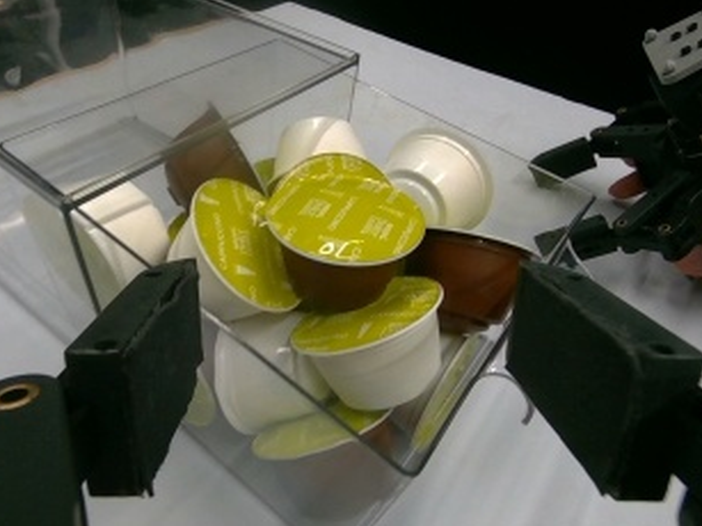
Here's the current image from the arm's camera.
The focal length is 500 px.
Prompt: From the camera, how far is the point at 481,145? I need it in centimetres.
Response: 21.4 centimetres

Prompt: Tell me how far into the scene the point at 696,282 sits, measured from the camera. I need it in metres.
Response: 0.349 metres

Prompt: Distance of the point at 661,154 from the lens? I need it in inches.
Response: 12.9 inches

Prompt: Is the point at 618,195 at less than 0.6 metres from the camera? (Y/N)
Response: Y

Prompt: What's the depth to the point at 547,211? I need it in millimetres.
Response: 220 millimetres

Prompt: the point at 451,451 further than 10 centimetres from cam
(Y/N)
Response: Y

